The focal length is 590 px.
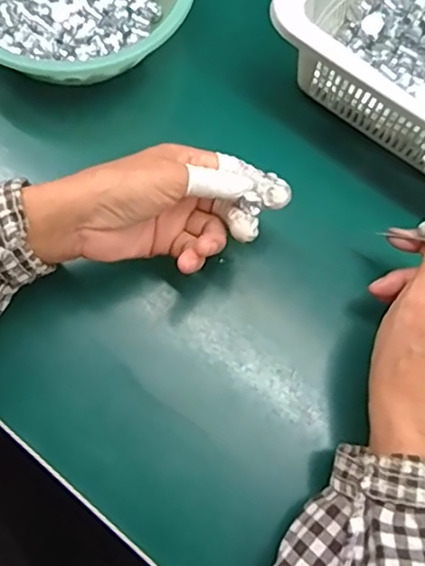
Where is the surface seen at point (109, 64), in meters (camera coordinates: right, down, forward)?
(-0.074, -0.159, 0.402)

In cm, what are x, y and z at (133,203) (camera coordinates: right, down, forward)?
(-4.6, -4.7, 33.0)

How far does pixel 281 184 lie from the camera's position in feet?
1.218

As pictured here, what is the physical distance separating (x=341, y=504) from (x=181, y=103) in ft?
1.031

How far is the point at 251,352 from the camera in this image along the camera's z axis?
39.8 cm

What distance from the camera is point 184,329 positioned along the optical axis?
1.314 ft

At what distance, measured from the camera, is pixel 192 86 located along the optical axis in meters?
0.472

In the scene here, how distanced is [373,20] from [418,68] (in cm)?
5.3

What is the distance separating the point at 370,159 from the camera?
0.452 meters

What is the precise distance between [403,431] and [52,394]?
0.673 feet

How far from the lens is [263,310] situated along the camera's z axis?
1.352 feet

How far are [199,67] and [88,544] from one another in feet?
1.371

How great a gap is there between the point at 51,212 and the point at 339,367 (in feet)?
0.679

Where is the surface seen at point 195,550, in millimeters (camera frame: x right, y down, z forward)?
(-12, 149, 358)

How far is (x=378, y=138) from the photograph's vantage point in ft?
1.431

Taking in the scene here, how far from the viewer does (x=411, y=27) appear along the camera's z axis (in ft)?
1.565

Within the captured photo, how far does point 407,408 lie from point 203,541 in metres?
0.138

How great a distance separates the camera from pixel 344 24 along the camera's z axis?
47.4 cm
